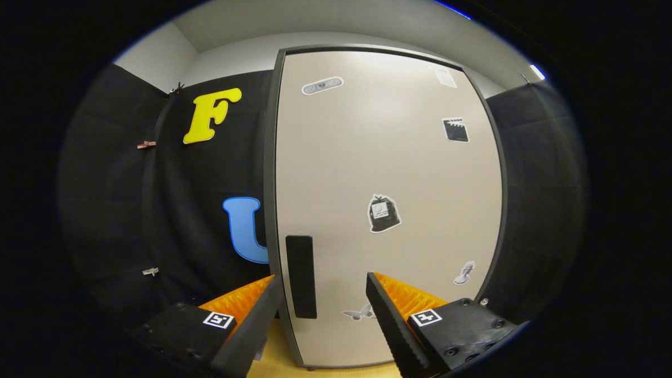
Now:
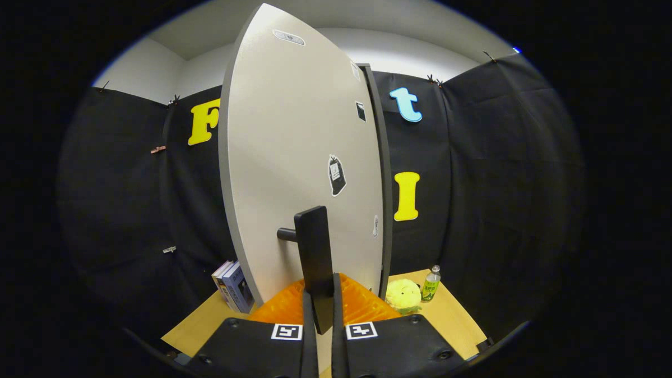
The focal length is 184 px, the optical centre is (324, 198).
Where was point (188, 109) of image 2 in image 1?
[190, 99]
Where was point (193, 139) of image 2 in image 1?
[190, 136]
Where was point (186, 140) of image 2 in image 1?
[182, 137]
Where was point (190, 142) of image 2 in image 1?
[186, 139]
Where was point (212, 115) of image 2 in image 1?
[219, 109]
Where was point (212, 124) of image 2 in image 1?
[218, 119]
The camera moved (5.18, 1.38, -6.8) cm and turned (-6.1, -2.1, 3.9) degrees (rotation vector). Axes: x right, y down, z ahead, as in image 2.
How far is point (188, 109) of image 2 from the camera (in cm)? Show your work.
Same point in image 1: (190, 99)
Lens distortion: too large to triangulate
Depth ≈ 24.6 cm
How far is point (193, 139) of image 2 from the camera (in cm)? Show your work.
Same point in image 1: (190, 136)
Lens distortion: too large to triangulate
Depth ≈ 25.2 cm
